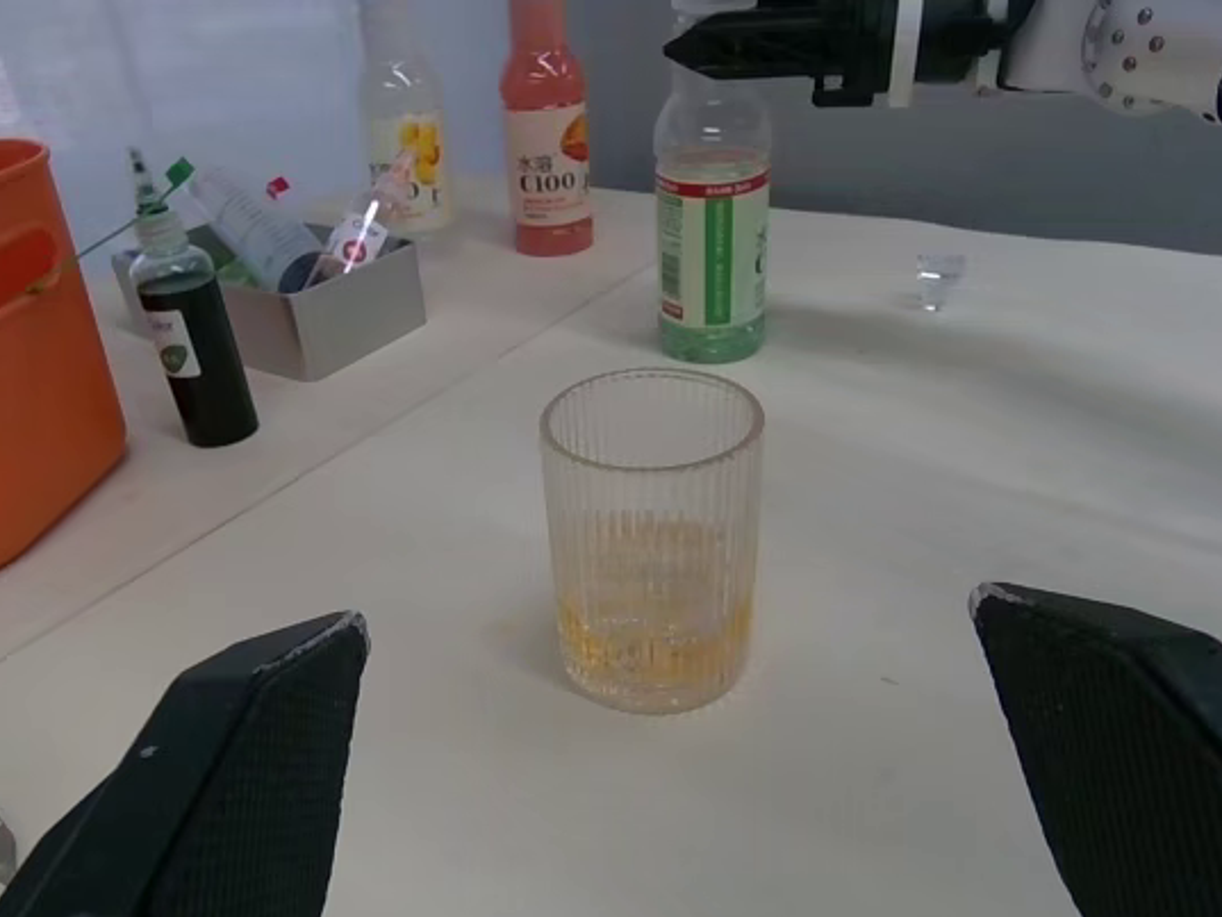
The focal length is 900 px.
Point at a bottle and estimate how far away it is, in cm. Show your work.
Location: (540, 85)
Opposite edges: (509, 130), (586, 124)
Apparent size = √((586 - 509)² + (130 - 124)²) = 77 px
Physical size ≈ 5.7 cm
Depth = focal length × physical size / apparent size = 900 × 5.7 / 77 = 66.6 cm
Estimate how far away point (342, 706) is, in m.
0.092
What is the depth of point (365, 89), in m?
0.635
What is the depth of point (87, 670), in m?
0.337
